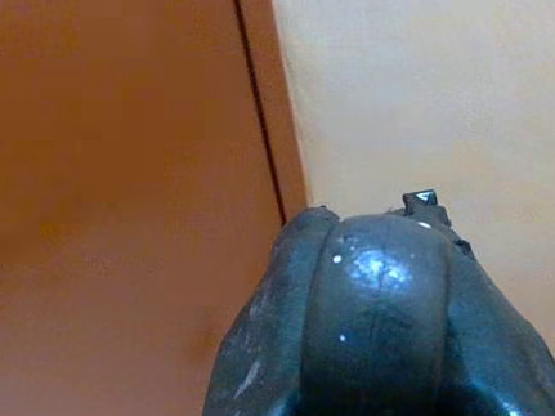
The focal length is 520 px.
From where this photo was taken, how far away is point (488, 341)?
I'd say 5.9 centimetres.
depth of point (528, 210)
It's roughly 52.0 centimetres from the lens.
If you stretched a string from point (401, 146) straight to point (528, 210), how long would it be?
Roughly 14.9 centimetres in a straight line.
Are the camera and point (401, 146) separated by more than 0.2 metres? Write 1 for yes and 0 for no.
1
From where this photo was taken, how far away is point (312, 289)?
Close to 6.4 centimetres.
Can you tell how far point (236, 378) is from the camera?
About 6.3 centimetres.
